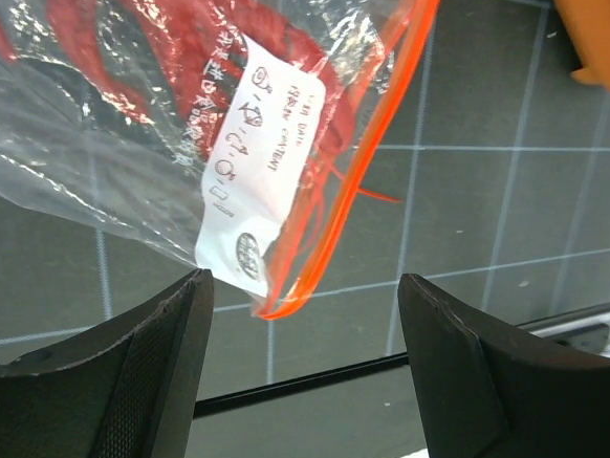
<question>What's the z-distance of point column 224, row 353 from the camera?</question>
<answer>I'd estimate 29.2 centimetres.</answer>
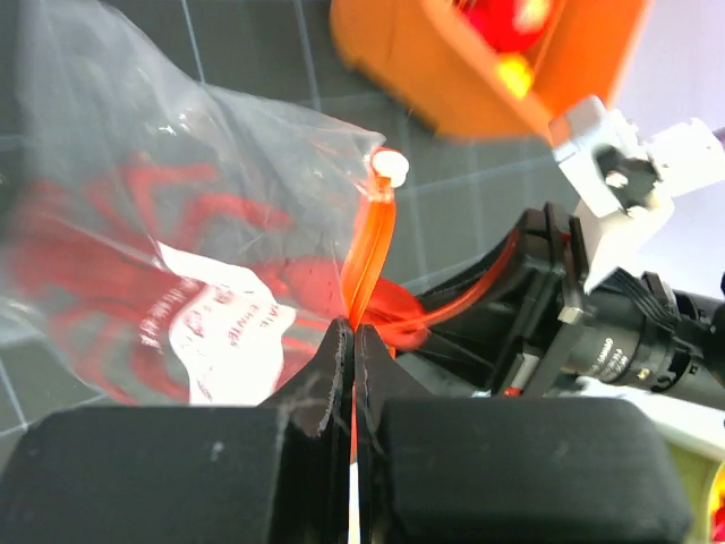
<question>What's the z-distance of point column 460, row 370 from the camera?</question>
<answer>I'd estimate 27.0 centimetres.</answer>
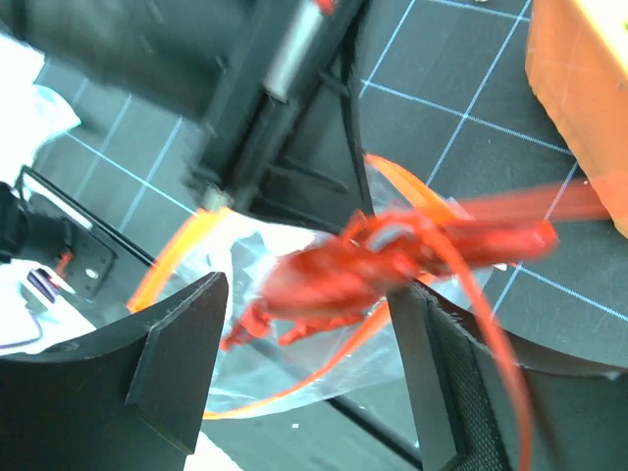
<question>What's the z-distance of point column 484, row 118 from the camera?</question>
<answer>I'd estimate 35.8 centimetres.</answer>
